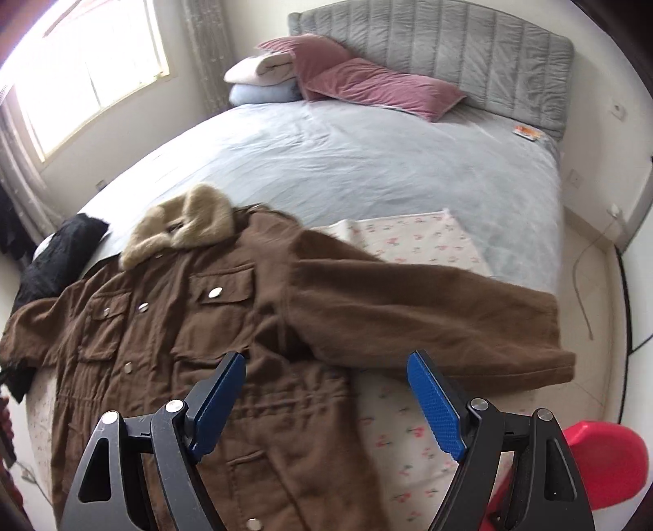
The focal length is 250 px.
1. Depth estimate for the collar near <184, 229>, please.
38.0 cm
2. Given the coat near <172, 335> and the grey bed sheet near <367, 155>, return the one closer to the camera.
The coat
3. whats closer to the camera the spot at pixel <423, 140> or the spot at pixel <116, 322>
The spot at pixel <116, 322>
